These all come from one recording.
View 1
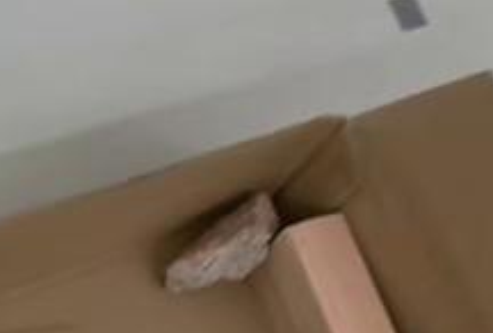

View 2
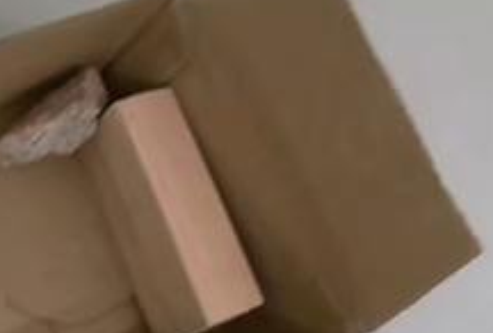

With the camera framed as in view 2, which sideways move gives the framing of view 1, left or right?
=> left
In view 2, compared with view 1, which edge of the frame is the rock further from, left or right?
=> right
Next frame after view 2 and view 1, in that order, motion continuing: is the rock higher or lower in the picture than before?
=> lower
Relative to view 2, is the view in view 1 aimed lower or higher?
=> higher
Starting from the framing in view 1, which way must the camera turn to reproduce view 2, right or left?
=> right
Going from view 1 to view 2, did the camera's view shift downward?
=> yes
